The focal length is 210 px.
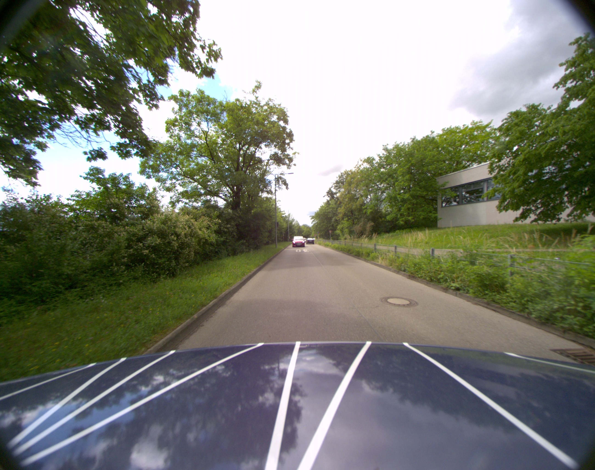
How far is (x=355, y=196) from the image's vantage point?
40077 mm

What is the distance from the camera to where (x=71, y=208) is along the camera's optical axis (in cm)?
784

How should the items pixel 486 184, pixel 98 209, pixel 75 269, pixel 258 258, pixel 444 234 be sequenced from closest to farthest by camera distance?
pixel 75 269 → pixel 98 209 → pixel 258 258 → pixel 444 234 → pixel 486 184

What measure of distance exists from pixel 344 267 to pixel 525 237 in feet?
46.0

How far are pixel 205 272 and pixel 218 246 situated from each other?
426 cm

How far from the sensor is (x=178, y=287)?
19.3 ft

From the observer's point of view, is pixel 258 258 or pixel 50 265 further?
pixel 258 258

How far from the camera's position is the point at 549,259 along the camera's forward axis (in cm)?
925

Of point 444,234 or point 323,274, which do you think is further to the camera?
point 444,234

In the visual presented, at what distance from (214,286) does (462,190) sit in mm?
33777

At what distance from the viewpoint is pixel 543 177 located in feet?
39.6

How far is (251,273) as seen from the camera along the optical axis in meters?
8.44

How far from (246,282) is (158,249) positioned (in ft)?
9.44

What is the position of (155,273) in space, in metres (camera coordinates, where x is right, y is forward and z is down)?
(-4.40, 6.41, 1.12)

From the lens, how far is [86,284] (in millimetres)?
4683

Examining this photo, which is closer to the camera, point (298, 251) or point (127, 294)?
point (127, 294)

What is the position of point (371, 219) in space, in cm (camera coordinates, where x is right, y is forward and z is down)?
(1413, 4024, -345)

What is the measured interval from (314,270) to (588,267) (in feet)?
25.2

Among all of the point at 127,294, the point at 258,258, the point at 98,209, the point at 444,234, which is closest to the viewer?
the point at 127,294

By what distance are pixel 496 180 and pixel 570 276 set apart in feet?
50.9

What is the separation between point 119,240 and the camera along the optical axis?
6266 millimetres

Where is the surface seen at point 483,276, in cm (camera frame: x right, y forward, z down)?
(395, 447, 84)

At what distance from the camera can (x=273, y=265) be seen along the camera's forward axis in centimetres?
1189
